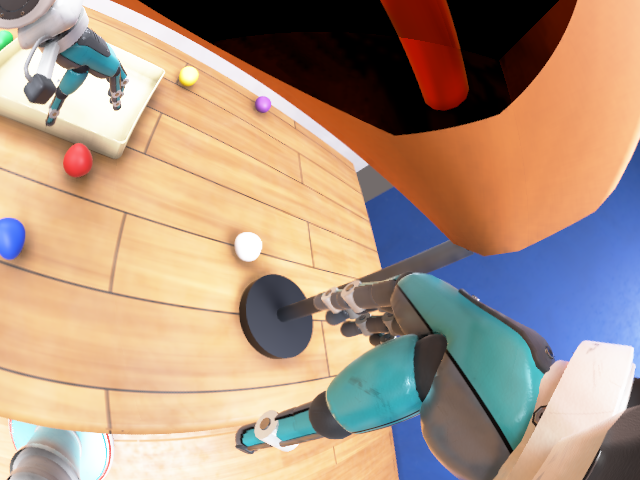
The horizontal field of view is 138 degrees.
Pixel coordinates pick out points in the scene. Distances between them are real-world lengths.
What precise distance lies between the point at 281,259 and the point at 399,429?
2.10 meters

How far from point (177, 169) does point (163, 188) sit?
0.145 ft

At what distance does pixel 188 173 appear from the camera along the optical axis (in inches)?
13.95

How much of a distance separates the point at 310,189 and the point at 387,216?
188.4 cm

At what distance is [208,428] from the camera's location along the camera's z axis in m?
0.23

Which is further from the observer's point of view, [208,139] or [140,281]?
[208,139]

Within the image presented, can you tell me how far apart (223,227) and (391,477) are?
2338mm

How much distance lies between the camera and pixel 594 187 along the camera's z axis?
0.077ft

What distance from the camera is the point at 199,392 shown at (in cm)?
24.2

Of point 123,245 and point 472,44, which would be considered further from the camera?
point 123,245

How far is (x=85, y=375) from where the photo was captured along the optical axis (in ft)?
0.52

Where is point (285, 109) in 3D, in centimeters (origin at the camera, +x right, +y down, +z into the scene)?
(-28.3, -107.1, 198.5)

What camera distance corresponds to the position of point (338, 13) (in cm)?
9.6

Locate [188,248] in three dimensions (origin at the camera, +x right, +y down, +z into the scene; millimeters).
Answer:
(-169, 11, 312)

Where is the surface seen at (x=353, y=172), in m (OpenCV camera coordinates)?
(0.110, -0.222, 0.849)

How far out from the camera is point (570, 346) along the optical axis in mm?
1074

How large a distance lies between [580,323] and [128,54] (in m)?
2.33

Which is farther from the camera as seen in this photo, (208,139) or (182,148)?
(208,139)

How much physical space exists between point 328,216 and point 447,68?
547mm

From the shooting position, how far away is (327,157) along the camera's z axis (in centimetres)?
74.4

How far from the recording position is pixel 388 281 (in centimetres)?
9.2

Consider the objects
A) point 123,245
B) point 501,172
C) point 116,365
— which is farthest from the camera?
point 123,245

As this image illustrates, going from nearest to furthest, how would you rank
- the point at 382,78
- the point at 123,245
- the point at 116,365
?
the point at 382,78, the point at 116,365, the point at 123,245
